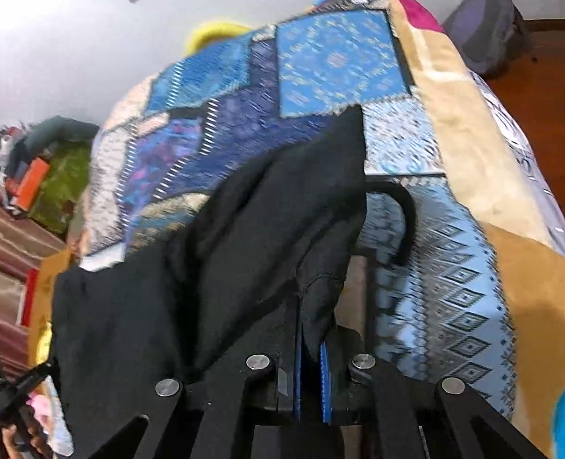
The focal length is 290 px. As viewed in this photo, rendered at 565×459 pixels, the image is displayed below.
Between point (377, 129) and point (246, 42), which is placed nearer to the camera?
point (377, 129)

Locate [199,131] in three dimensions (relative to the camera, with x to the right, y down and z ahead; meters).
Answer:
(-0.136, -0.159, 0.440)

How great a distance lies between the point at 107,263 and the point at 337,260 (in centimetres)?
52.7

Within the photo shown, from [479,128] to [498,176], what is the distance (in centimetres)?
7.9

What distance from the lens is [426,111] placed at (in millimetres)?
310

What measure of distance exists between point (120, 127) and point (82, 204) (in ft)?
2.170

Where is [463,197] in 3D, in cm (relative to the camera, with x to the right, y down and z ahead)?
(17.3, -3.2, 23.7)

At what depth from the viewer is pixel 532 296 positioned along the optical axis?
0.398 feet

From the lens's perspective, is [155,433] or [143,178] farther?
[143,178]

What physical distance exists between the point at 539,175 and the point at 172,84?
2.226 ft

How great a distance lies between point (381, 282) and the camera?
0.505ft

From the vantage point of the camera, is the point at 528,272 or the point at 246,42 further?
the point at 246,42

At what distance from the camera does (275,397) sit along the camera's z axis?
0.068 metres

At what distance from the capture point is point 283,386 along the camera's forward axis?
69mm

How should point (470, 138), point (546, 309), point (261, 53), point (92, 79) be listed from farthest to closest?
point (92, 79), point (261, 53), point (470, 138), point (546, 309)

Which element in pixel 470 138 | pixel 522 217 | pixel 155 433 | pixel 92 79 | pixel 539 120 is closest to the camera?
pixel 155 433

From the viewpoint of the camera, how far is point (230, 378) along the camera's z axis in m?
0.071

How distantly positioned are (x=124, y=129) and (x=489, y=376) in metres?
0.655

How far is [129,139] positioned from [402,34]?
534 millimetres

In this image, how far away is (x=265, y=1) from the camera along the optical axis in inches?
35.34

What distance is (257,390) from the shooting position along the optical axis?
0.071 metres

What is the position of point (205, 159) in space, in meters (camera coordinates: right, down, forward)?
(-0.098, -0.088, 0.348)

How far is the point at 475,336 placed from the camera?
119 millimetres
